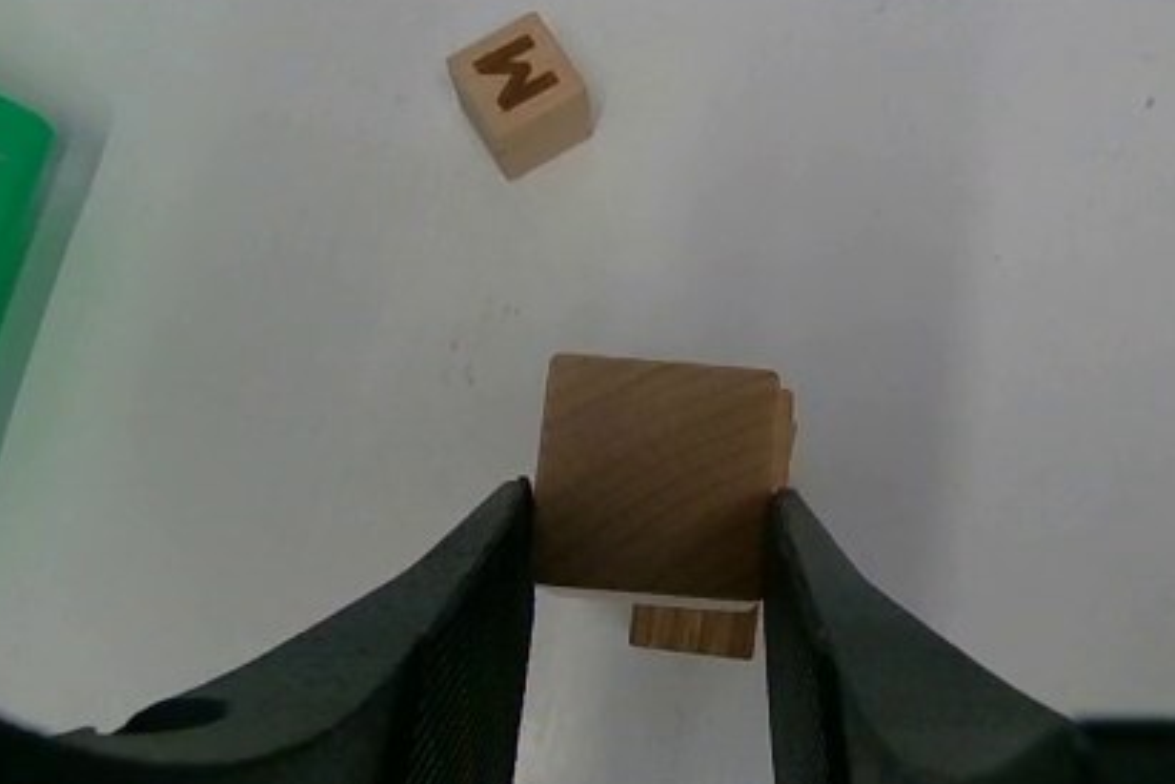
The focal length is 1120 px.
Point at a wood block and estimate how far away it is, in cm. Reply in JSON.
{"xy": [521, 95], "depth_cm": 31.2}
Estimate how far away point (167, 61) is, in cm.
34.2
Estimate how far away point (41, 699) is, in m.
0.30
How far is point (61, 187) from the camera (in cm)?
33.1
